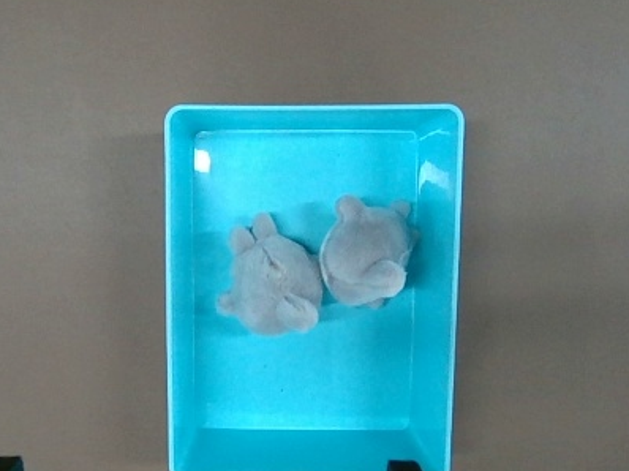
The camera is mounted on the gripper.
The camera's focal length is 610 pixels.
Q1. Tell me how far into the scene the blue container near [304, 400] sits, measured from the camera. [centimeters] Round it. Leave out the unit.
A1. 62

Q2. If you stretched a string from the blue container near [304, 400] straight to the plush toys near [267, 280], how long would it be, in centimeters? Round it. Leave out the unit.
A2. 16

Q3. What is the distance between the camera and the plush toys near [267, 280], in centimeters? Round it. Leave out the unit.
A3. 54

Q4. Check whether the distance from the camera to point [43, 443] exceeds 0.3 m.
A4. yes

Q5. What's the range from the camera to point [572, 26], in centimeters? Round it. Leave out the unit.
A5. 62

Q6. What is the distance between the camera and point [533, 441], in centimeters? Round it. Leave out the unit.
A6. 64

